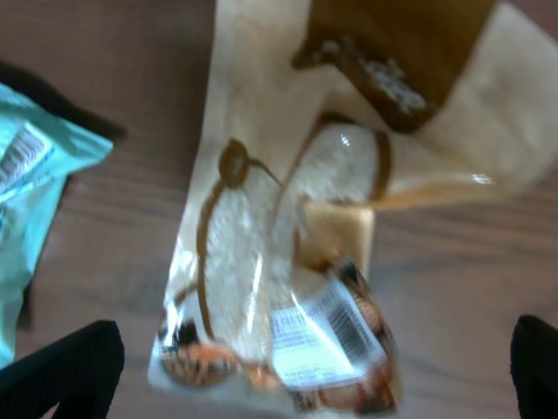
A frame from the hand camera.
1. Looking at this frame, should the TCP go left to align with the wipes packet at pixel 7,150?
Yes.
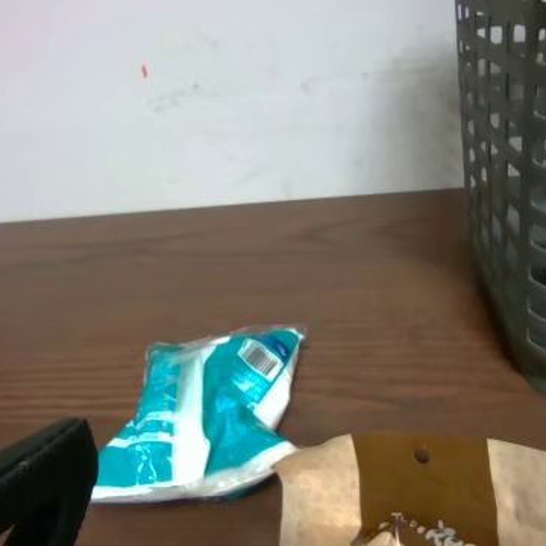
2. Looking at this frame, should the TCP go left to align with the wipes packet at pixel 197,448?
Yes.
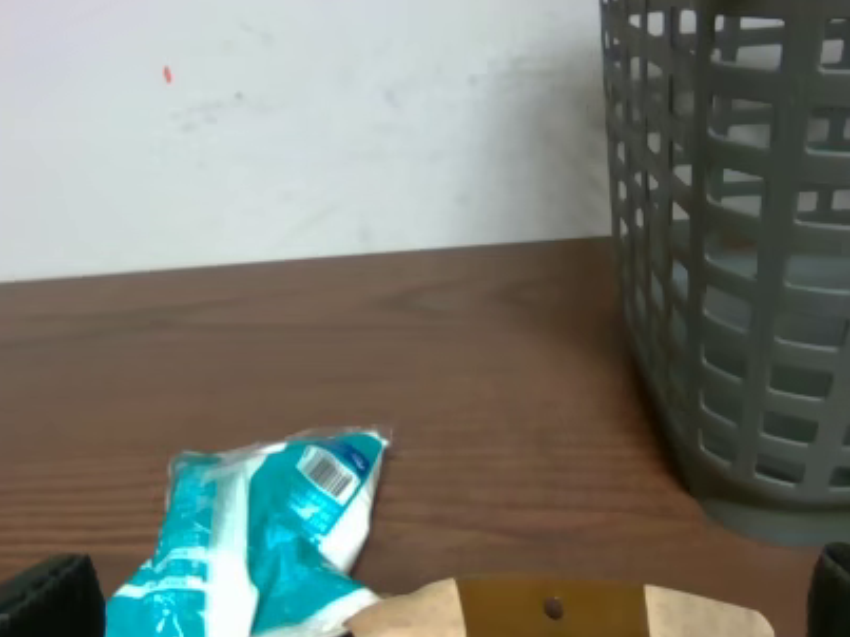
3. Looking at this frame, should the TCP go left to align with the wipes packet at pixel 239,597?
Yes.
